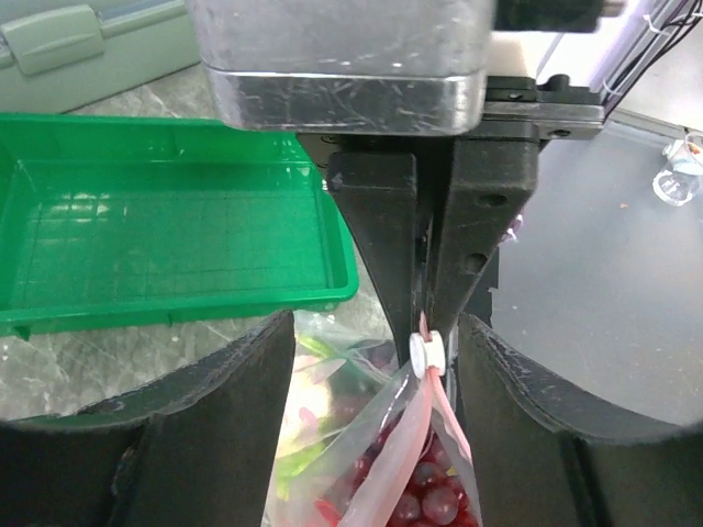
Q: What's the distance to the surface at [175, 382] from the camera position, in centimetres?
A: 9.3 cm
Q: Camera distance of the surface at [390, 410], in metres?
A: 0.178 m
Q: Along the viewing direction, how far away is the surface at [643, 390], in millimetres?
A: 542 mm
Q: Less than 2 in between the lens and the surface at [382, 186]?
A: no
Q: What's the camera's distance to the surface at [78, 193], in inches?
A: 22.3 in
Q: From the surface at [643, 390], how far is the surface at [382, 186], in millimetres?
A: 576 mm
